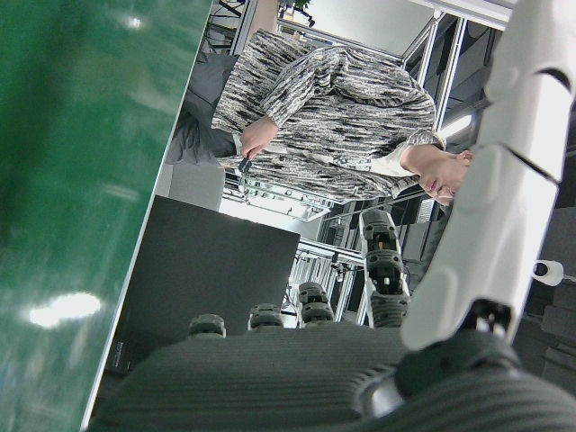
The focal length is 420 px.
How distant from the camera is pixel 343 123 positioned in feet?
4.20

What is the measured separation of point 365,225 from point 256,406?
14.5 centimetres

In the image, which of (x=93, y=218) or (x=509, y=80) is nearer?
(x=509, y=80)

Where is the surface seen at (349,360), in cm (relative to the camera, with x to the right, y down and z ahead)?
(1.4, 3.2, 9.5)

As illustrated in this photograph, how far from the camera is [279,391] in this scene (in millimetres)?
87

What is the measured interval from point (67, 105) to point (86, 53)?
20 millimetres

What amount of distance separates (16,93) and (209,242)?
54.3cm

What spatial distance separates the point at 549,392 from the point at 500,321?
1.4cm

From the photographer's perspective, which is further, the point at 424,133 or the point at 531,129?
the point at 424,133

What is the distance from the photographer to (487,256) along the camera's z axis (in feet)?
0.25

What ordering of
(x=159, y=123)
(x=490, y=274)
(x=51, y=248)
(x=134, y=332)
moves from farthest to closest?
(x=134, y=332), (x=159, y=123), (x=51, y=248), (x=490, y=274)

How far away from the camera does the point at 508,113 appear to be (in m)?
0.08

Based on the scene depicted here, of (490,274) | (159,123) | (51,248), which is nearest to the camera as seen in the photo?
(490,274)

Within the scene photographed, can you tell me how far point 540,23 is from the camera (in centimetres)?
8.7

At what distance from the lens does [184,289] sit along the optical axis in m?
0.65

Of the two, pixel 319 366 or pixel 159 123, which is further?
pixel 159 123

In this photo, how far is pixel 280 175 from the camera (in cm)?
140.3

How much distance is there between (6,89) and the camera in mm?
112

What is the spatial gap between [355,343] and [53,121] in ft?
0.39

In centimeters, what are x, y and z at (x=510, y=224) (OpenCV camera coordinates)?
(4.1, 0.1, 7.8)

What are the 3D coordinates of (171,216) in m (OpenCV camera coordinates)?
(-0.186, -0.004, 0.658)

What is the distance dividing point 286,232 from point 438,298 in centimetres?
56.7

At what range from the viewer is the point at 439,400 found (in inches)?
2.90
